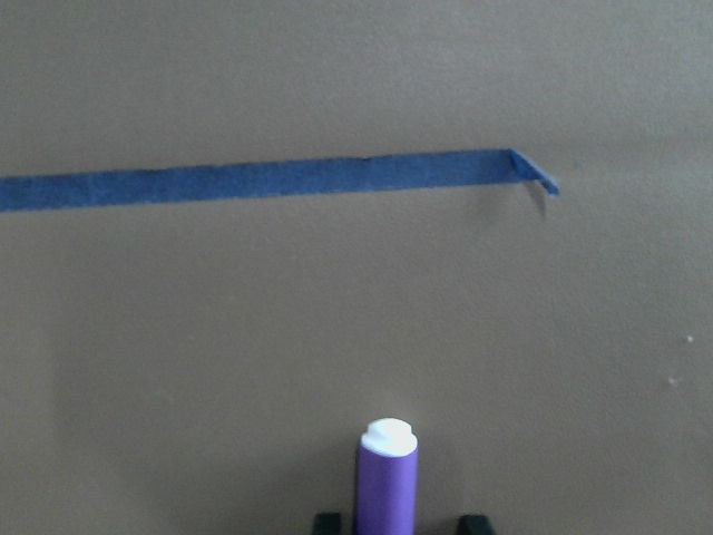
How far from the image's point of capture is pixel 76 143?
0.149 m

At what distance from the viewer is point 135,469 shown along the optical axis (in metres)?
0.151

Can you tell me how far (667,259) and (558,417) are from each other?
56 millimetres

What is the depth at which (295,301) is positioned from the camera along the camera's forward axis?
150 millimetres

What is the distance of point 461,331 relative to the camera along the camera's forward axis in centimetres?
15.0

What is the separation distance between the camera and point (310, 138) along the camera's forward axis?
0.487ft

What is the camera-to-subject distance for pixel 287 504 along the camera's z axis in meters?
0.151

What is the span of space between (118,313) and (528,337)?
0.392ft

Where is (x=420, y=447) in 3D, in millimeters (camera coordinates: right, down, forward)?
(18, 53, 151)

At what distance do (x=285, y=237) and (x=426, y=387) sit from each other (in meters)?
0.060

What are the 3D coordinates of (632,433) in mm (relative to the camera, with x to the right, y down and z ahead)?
(80, 49, 150)

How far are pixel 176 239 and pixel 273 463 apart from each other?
7.1 centimetres

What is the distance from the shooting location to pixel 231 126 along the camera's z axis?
0.148 metres

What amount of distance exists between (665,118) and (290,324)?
124mm

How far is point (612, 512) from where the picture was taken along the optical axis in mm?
151

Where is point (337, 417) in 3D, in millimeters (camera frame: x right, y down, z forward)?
(-6, 44, 150)

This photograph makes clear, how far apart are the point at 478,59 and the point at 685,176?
0.226 feet

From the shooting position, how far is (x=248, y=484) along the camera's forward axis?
15.1 cm
